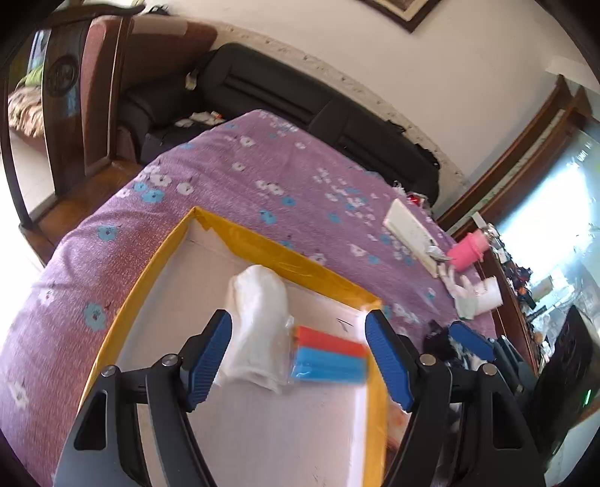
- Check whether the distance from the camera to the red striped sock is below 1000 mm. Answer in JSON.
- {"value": null}
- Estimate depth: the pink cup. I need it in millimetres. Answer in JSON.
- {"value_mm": 559}
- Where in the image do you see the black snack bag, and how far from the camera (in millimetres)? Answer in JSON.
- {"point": null, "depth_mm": null}
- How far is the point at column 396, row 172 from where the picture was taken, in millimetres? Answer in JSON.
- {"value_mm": 1415}
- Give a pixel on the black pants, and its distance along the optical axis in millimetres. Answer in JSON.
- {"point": null, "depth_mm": null}
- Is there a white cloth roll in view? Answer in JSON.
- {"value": true}
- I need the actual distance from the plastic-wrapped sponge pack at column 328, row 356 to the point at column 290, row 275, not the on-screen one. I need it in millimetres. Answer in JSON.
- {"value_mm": 93}
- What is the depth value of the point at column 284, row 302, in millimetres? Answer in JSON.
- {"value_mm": 217}
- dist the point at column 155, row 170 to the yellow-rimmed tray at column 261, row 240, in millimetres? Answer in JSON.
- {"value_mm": 179}
